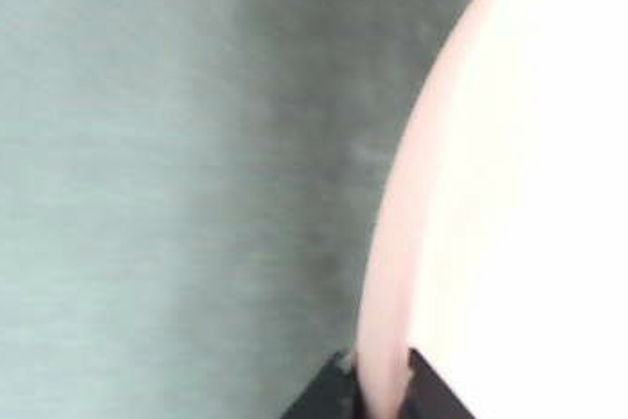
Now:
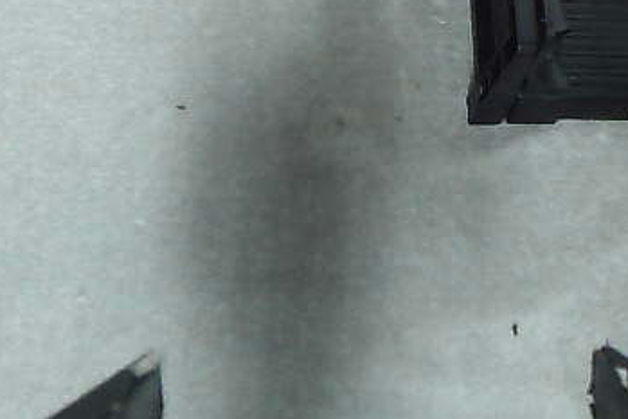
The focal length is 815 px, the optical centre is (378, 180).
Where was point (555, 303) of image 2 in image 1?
out of view
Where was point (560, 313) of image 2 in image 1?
out of view
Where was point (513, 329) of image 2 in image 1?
out of view
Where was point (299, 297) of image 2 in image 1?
out of view
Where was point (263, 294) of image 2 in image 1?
out of view
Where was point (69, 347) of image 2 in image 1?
out of view
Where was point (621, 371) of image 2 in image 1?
on the gripper
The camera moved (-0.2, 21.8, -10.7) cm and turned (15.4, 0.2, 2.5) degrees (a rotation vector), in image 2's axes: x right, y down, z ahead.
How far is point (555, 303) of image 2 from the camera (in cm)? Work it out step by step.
Same point in image 1: out of view, so can't triangulate
Depth ≈ 37.3 cm
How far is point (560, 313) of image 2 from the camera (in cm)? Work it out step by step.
Same point in image 1: out of view, so can't triangulate
Depth ≈ 37.2 cm
